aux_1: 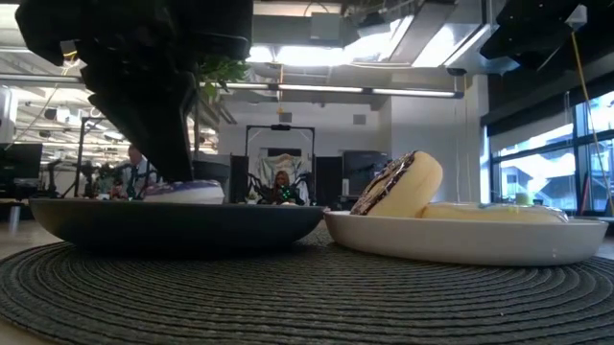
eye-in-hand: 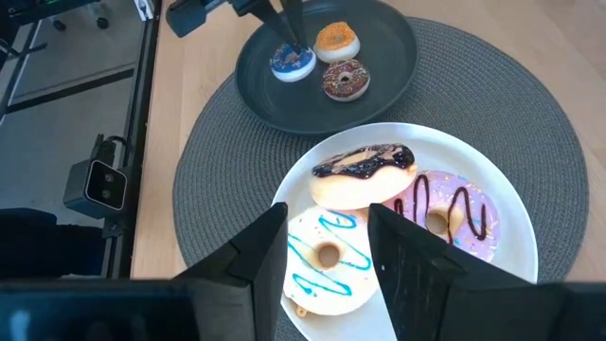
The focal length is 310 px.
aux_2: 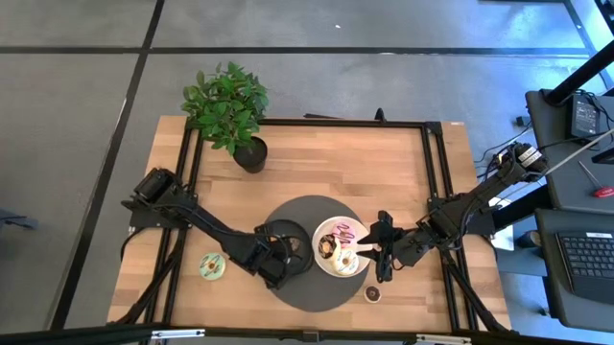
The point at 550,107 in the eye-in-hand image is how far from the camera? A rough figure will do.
28 centimeters
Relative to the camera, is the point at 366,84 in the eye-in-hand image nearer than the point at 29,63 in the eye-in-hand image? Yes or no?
yes
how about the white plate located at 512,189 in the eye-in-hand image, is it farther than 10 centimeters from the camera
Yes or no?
yes
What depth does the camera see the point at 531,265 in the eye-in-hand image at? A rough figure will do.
20 centimeters
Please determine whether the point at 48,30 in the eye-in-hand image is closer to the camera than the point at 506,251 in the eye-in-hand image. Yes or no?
no
